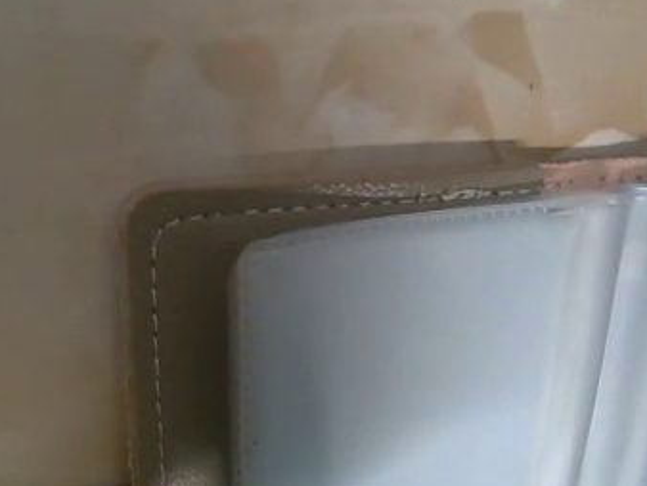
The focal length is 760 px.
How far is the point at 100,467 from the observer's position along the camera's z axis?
96mm

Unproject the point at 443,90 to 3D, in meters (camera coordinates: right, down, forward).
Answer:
(0.016, -0.020, 0.100)

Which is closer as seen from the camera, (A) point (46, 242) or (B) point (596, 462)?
(A) point (46, 242)

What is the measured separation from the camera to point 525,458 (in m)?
0.121

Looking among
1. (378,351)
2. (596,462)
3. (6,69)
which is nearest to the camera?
(6,69)

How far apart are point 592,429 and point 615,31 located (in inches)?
2.47

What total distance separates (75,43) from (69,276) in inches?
1.04

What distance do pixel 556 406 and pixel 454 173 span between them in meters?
0.043

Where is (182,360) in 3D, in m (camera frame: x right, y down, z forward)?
(-0.018, 0.015, 0.094)

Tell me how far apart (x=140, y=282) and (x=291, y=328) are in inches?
0.78

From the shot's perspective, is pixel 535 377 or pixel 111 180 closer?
pixel 111 180

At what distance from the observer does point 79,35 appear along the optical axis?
7.9 centimetres

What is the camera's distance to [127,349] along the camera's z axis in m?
0.092

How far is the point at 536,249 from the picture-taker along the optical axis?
0.361 ft

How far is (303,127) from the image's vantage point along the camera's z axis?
9.3 centimetres

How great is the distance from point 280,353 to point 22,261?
33 millimetres

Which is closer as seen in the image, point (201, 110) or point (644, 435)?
point (201, 110)

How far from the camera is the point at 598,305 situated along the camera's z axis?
0.118 m

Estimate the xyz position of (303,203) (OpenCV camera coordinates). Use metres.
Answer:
(-0.003, -0.005, 0.096)

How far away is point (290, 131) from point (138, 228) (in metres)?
0.022

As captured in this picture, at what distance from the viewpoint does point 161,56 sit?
0.084 m

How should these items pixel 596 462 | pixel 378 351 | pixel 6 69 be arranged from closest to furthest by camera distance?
pixel 6 69
pixel 378 351
pixel 596 462

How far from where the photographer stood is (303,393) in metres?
0.098
